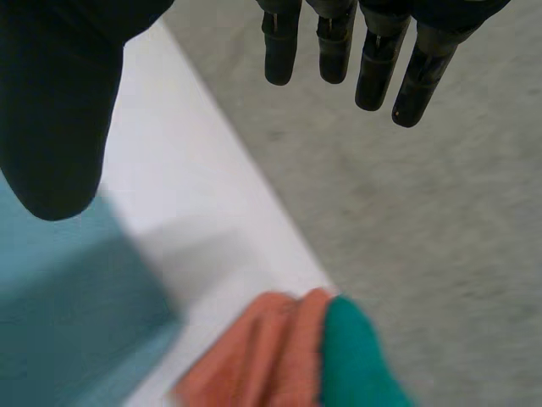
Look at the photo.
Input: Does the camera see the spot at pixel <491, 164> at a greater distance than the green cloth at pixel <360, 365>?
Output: yes
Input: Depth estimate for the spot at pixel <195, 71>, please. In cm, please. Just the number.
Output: 69.2
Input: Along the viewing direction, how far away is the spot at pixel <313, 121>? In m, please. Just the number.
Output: 0.623
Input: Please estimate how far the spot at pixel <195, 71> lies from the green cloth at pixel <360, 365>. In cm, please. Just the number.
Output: 62.5
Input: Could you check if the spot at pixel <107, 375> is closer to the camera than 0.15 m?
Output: no
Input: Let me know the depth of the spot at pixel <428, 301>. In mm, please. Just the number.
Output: 607
